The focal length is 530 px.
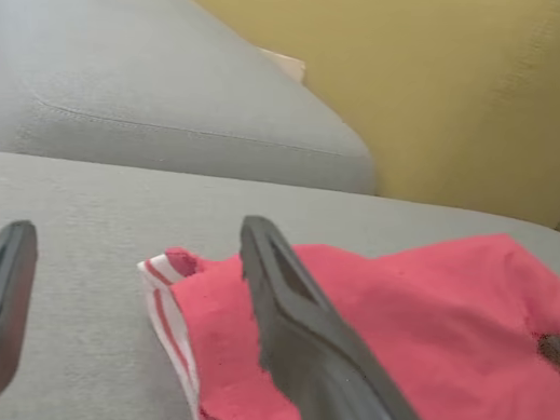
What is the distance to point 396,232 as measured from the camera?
498 mm

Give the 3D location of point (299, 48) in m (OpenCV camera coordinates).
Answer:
(0.037, -0.332, 1.115)

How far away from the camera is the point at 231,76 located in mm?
815

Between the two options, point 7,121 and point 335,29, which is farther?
point 335,29

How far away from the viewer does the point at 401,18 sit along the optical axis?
35.44 inches

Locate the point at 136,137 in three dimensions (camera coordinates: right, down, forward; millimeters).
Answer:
(-168, -87, 609)

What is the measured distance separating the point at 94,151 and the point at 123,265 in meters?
0.326

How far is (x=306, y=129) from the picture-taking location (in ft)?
2.546

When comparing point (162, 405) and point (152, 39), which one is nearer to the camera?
point (162, 405)

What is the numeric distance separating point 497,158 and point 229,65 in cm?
41.1

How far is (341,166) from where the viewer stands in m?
0.796

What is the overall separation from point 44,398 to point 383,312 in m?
0.152

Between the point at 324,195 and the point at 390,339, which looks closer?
the point at 390,339

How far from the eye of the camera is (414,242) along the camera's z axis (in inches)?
19.40

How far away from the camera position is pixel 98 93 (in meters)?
0.603

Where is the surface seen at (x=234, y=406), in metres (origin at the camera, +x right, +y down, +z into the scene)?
(-0.017, 0.075, 0.206)

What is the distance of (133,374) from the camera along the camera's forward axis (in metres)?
0.234

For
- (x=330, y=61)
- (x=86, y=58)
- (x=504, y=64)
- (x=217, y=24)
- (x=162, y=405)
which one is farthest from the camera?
(x=217, y=24)

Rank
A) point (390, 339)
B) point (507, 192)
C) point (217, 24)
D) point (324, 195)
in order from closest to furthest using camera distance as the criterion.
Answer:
point (390, 339) → point (324, 195) → point (507, 192) → point (217, 24)

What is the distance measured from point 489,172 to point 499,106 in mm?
98

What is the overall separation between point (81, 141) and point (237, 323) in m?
0.432

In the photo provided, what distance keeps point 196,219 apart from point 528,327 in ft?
0.660

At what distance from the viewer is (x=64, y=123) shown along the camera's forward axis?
563 millimetres
